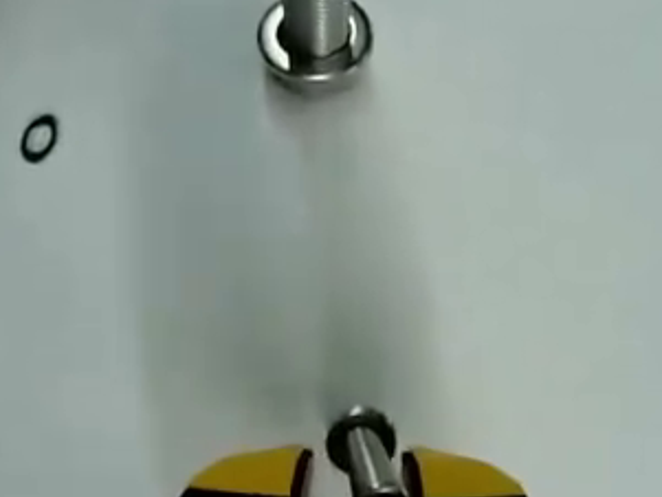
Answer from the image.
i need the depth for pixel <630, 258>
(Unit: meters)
0.14

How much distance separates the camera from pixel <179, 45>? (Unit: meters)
0.15

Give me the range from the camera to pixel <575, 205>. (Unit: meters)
0.14

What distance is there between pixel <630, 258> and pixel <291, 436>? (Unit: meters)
0.13

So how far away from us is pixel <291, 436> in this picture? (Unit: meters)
0.13

